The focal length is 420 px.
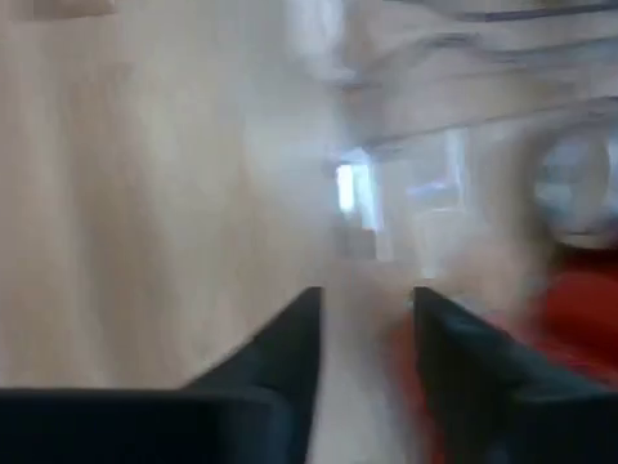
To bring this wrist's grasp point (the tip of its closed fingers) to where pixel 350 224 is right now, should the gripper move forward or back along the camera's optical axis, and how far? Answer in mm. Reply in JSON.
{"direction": "forward", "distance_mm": 93}

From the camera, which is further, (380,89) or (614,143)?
(380,89)

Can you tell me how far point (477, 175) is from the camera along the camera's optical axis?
0.205 m

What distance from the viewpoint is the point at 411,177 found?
0.664 feet

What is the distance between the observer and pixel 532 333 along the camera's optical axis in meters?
0.212

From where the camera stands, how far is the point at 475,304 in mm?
208

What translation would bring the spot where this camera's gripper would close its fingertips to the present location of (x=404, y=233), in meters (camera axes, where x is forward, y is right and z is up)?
(0.095, 0.032, 0.018)

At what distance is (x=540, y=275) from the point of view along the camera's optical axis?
0.210 meters

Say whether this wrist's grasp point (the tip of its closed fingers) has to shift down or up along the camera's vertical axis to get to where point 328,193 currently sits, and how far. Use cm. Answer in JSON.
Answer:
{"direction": "up", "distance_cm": 3.7}

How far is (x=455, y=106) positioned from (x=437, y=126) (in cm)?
1.4

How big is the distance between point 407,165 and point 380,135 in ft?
0.064

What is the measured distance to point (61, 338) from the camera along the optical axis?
0.192 metres

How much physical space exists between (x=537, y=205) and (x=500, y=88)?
6.2 centimetres

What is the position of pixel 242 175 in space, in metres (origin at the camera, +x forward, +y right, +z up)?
(0.196, -0.031, 0.026)

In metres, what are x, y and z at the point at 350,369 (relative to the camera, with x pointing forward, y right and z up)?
(0.205, 0.021, -0.068)

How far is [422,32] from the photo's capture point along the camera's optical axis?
0.653ft

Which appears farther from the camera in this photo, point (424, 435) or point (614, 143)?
point (424, 435)

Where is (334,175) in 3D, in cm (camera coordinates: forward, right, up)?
(19.9, 1.2, 2.7)

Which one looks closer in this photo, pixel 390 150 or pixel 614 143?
pixel 614 143

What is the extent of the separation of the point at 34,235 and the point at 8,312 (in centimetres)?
3.7

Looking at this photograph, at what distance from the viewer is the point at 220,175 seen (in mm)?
195

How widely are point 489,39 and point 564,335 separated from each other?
149mm

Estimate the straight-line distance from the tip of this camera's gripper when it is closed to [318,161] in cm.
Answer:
10.4

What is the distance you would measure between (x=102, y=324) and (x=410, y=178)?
0.160 meters

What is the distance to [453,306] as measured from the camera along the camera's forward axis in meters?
0.090
